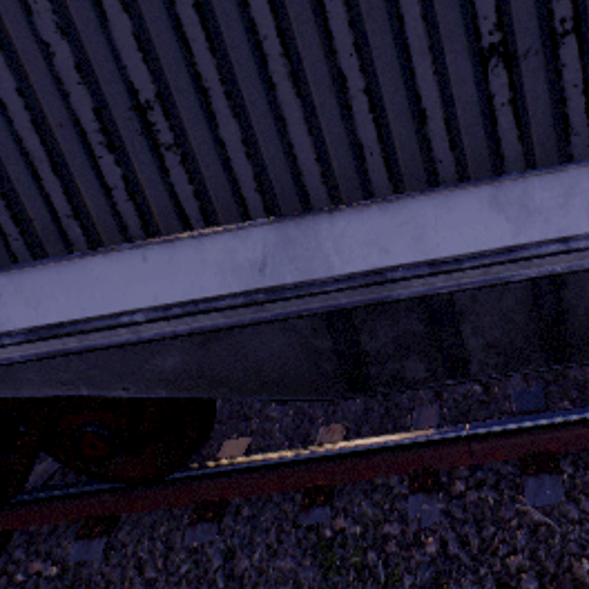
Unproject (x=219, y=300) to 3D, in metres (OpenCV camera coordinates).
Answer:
(-0.29, 0.00, 3.19)

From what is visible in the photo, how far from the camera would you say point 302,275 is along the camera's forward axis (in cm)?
307

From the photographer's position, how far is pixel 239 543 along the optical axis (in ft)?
13.3

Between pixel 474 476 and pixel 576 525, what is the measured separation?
595 millimetres

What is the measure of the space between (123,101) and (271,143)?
624 mm

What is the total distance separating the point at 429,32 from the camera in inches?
101

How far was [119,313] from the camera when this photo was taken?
3.34 meters

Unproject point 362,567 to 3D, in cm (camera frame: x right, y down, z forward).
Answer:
(36, 129, 367)

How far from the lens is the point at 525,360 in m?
3.21

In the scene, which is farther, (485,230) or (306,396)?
(306,396)

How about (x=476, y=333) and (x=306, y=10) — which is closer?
(x=306, y=10)

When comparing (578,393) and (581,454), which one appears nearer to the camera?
(581,454)

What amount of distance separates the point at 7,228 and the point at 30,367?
711 millimetres

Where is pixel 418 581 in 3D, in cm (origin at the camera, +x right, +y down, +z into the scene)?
(61, 132, 353)

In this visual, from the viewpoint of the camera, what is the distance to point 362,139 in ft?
9.40

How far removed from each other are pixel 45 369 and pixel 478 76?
2473 millimetres

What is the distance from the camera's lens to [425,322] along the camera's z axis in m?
3.20

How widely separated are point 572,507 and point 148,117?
2661 millimetres

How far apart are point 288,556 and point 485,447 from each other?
113cm

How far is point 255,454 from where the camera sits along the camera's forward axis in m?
4.59

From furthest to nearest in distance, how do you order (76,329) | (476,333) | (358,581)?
(358,581) > (76,329) > (476,333)

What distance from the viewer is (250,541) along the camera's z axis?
403cm

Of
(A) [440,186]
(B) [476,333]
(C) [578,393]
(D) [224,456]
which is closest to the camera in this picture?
(A) [440,186]
